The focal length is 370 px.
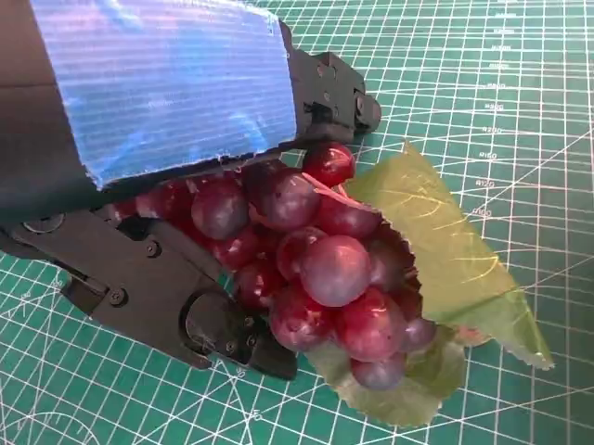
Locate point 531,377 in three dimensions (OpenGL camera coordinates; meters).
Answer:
(0.077, -0.050, -0.118)

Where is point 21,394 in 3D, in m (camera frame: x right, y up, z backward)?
(-0.113, -0.070, -0.149)

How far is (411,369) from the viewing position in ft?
0.374

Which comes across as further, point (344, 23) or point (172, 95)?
point (344, 23)

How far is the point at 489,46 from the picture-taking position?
0.207 m

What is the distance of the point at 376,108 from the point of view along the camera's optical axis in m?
0.182

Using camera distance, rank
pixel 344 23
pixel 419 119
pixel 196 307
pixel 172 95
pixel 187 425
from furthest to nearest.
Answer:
pixel 344 23, pixel 419 119, pixel 187 425, pixel 196 307, pixel 172 95

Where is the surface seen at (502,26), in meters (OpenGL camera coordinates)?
(0.123, 0.118, -0.214)

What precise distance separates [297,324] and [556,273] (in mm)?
106

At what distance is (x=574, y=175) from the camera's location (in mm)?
155

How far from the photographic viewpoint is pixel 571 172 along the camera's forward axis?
155 mm

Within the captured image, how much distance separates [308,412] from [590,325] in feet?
0.331

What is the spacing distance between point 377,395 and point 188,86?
0.339 ft

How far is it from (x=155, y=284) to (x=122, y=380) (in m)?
0.084

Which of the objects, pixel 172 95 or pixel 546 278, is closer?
pixel 172 95

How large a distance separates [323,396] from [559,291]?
0.093m

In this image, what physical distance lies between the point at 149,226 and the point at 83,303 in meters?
0.022

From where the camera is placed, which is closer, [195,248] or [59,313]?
[195,248]

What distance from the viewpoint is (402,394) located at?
11.3cm

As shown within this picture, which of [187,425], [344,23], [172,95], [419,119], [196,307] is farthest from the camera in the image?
[344,23]

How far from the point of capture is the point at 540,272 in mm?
136

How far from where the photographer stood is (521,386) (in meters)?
0.117

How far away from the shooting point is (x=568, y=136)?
165 mm
